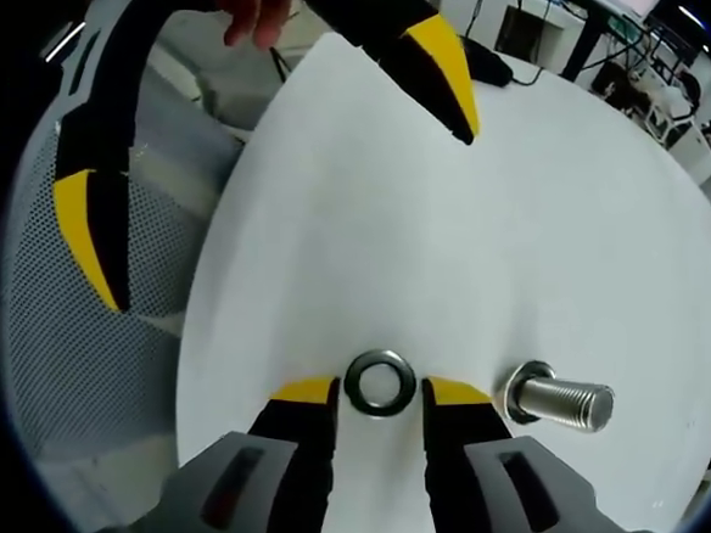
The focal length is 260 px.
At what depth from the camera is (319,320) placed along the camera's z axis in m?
0.136

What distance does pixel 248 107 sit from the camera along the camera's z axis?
2.037ft

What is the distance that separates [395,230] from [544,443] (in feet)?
0.553

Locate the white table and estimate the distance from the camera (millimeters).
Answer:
(337, 214), 154 millimeters

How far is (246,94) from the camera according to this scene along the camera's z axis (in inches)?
22.84

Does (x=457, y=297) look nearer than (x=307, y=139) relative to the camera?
Yes

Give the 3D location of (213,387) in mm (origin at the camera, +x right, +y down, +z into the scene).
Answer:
(-88, 73, 128)

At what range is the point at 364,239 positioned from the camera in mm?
148

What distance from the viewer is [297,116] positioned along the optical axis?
187 mm

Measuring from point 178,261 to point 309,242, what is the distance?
0.318ft

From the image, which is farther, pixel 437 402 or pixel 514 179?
pixel 514 179

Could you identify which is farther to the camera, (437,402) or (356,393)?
(356,393)

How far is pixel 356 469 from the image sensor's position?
4.28 inches

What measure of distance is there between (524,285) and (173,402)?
251 millimetres

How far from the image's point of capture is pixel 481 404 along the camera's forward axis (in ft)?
0.245

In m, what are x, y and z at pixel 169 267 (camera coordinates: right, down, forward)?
(-0.126, 0.000, 0.142)

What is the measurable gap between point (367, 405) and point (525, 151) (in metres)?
0.215

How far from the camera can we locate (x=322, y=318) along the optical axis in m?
0.136
